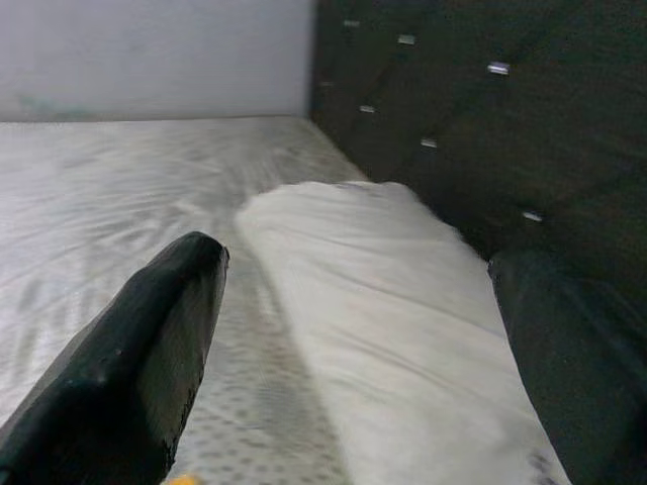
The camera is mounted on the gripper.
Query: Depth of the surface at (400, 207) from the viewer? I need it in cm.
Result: 68.2 cm or so.
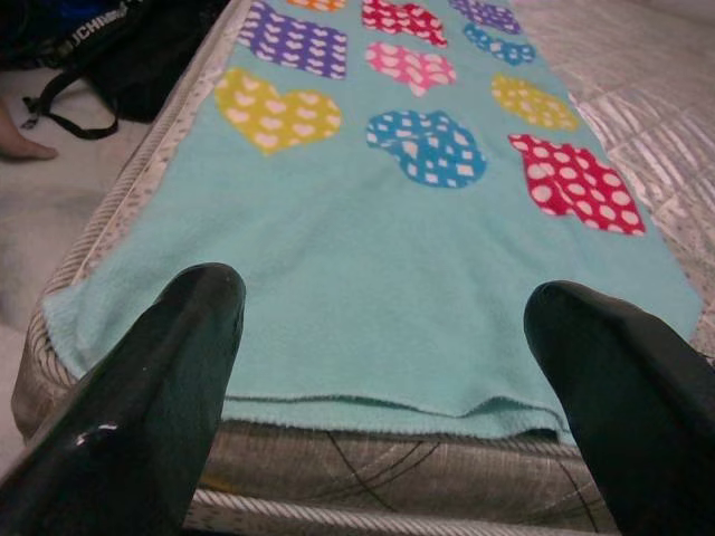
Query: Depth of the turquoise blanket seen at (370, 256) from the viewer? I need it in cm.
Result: 33.4 cm or so.
